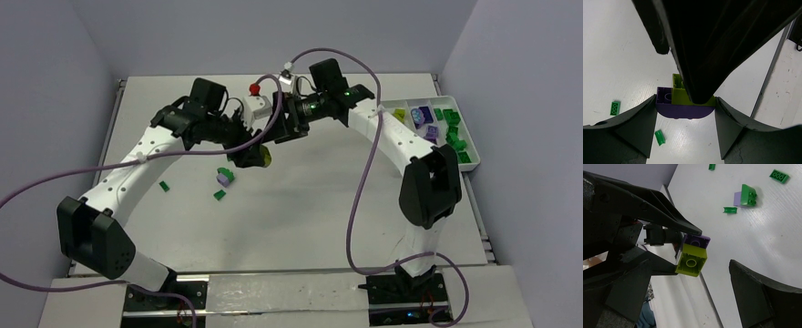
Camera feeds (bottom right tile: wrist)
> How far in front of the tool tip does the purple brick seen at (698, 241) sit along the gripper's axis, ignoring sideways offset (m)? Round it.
0.03 m.
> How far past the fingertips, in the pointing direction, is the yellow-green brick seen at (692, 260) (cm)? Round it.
2 cm.
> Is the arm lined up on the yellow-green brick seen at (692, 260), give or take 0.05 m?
Yes.
